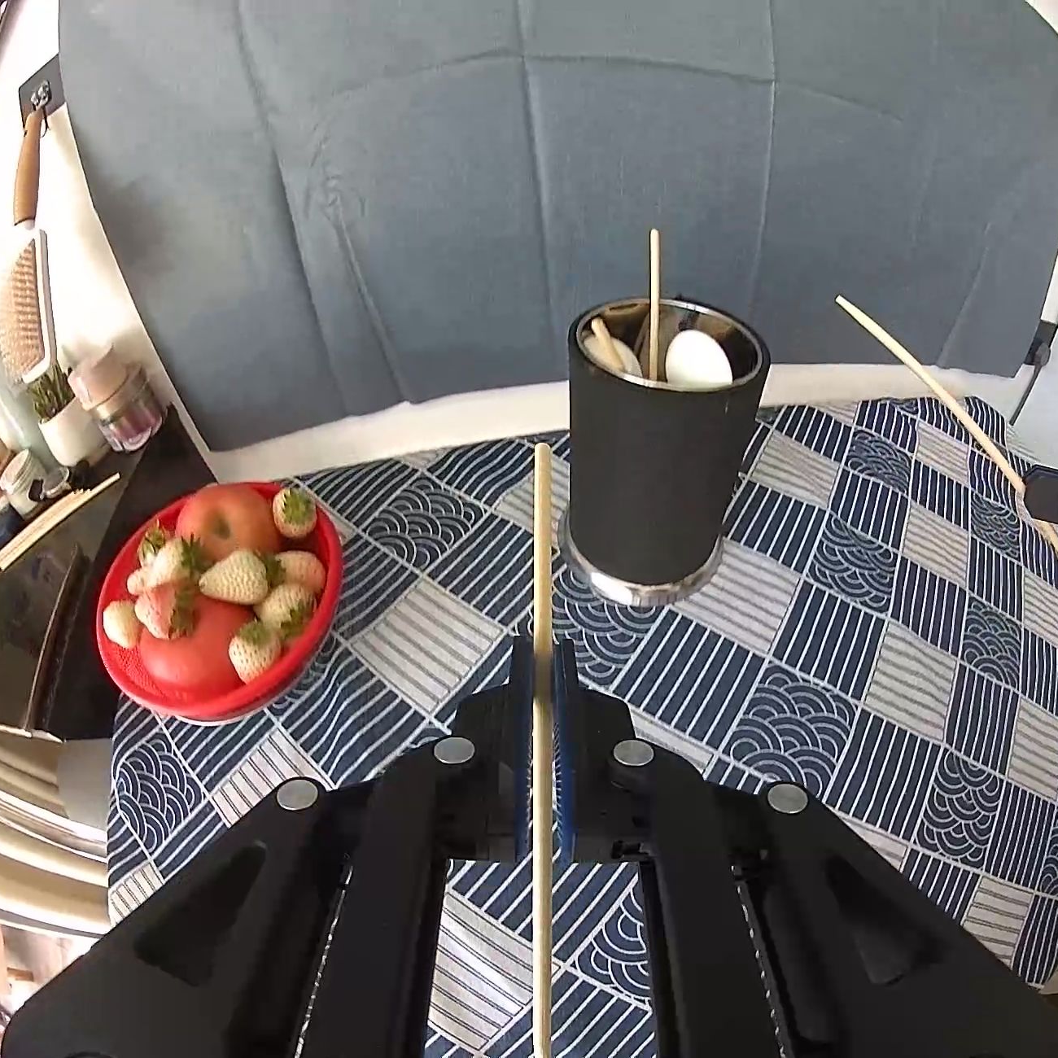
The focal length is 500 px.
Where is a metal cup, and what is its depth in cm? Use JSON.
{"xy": [654, 449], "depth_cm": 23.6}
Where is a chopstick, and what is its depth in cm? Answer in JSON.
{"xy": [546, 526], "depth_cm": 14.5}
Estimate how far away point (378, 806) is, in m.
0.065
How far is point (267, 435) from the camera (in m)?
0.465
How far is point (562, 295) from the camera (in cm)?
40.4
